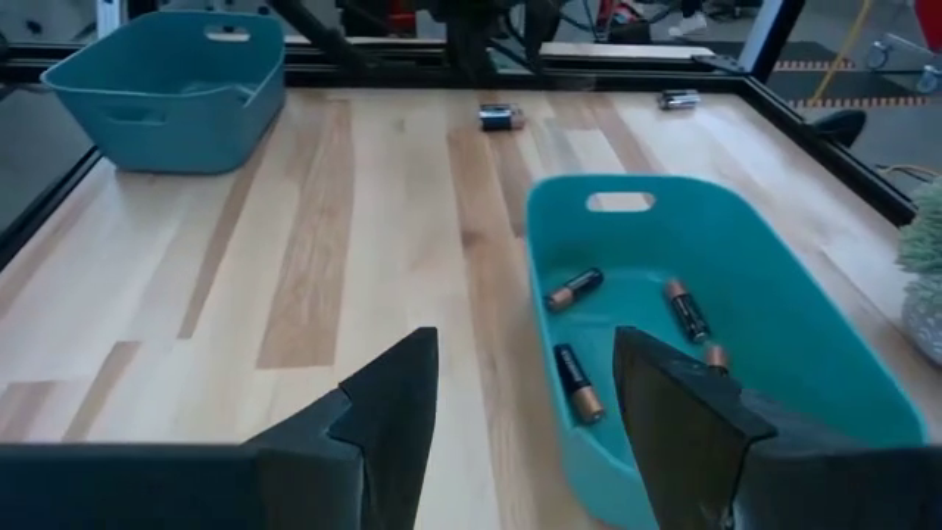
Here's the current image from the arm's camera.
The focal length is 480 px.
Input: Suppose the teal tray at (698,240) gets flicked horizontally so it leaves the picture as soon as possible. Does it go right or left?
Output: right
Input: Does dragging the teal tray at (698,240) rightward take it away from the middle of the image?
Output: yes
